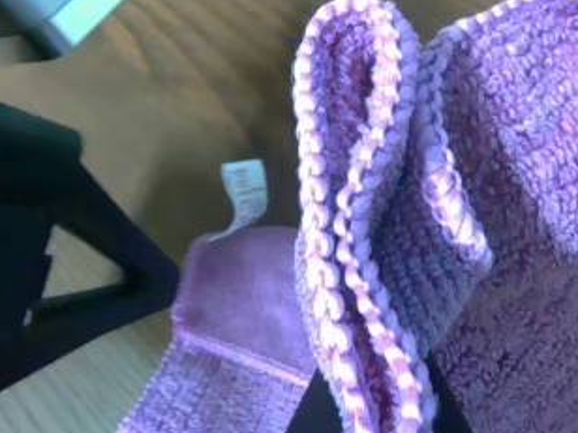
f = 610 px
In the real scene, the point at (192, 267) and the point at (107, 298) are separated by four centimetres, point to point.
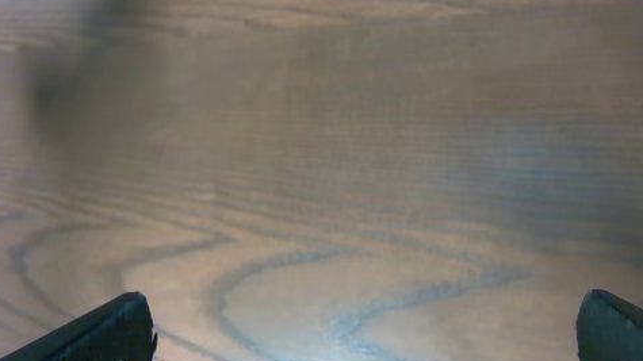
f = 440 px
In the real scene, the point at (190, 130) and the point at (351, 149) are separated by fourteen centimetres, point to point.
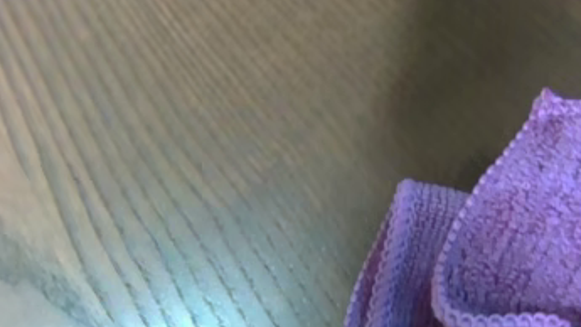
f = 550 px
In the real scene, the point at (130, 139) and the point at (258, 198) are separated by six centimetres, point to point.
